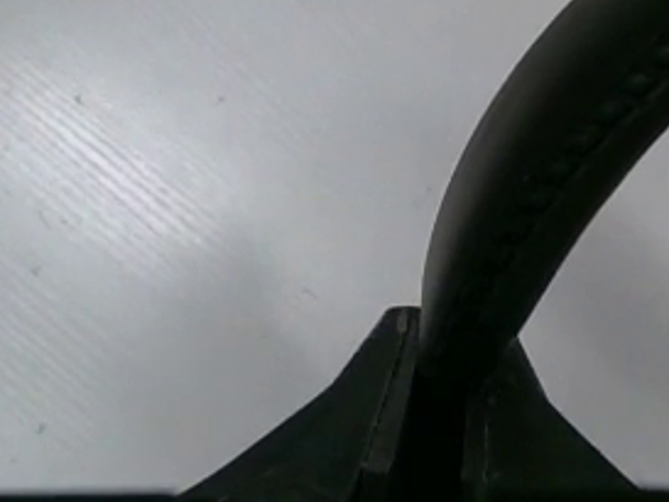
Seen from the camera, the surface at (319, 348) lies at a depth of 48 cm.
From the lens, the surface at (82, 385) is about 47 cm away.
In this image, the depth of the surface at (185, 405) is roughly 47 cm.
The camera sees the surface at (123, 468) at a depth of 47 cm.
